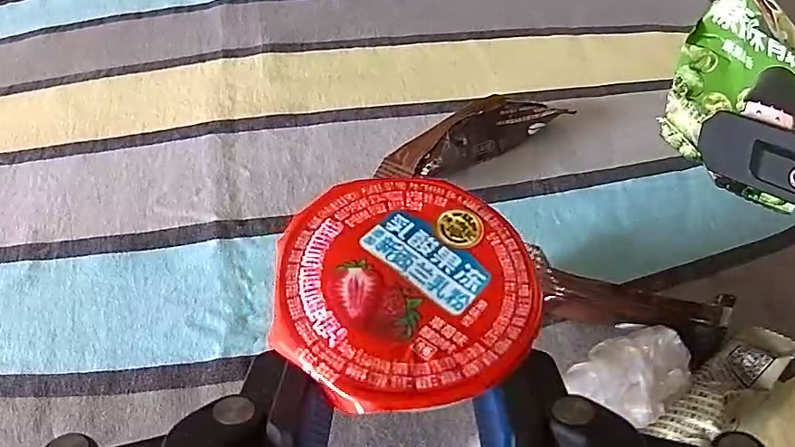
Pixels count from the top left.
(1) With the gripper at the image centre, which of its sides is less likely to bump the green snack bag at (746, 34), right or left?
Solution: left
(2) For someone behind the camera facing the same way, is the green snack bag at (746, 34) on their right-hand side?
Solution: yes
